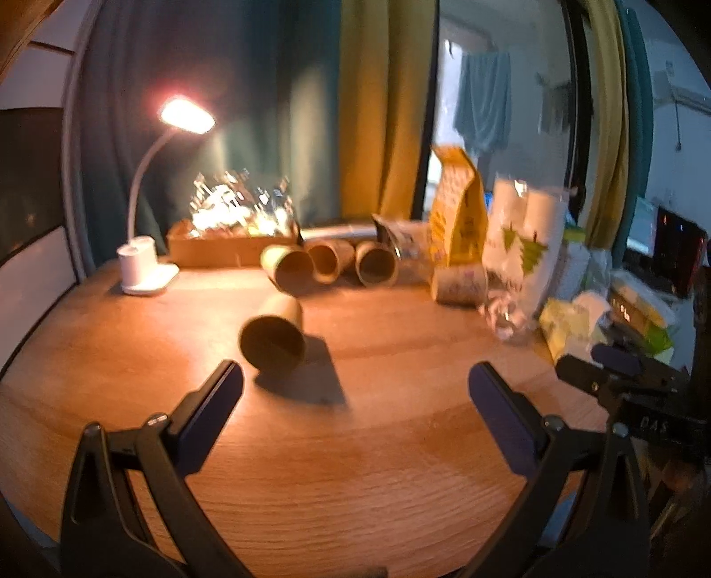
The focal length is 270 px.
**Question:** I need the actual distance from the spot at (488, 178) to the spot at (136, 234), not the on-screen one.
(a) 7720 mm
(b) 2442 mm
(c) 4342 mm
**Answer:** b

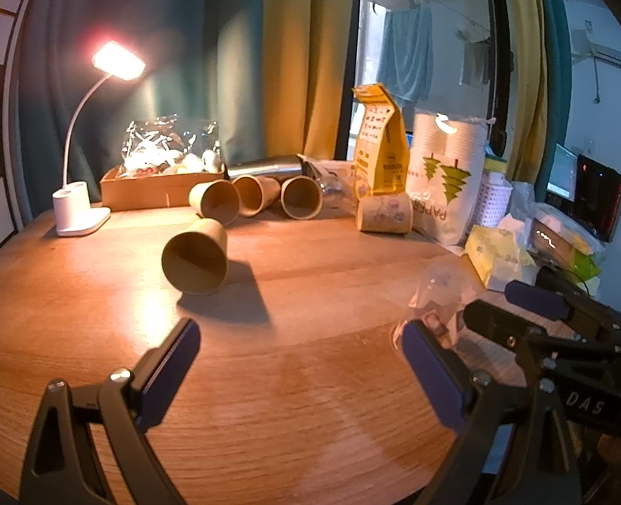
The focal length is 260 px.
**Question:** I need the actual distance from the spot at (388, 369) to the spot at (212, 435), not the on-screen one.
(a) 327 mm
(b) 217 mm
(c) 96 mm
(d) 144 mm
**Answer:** d

